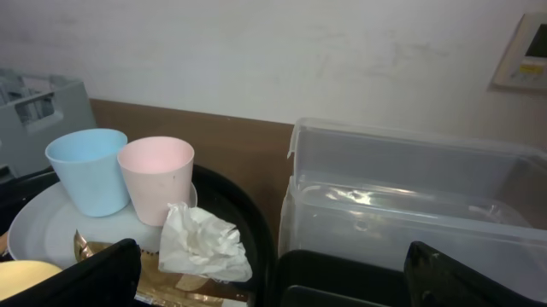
Prompt: Find the left/right offset of the plate at (48, 221) relative to the tips of the gripper. A rough figure will do.
Response: 251 mm to the left.

Prompt: After going 300 mm forward, am I still short of the plate at (48, 221)? Write 1 for yes and 0 for no.
Response: 0

Prompt: how much do we shift the wrist sideways to center the fingers on the blue cup at (82, 153)
A rough figure will do.
Response: 219 mm to the left.

Prompt: The blue cup at (82, 153) — depth? A rough figure will do.
Response: 317 mm.

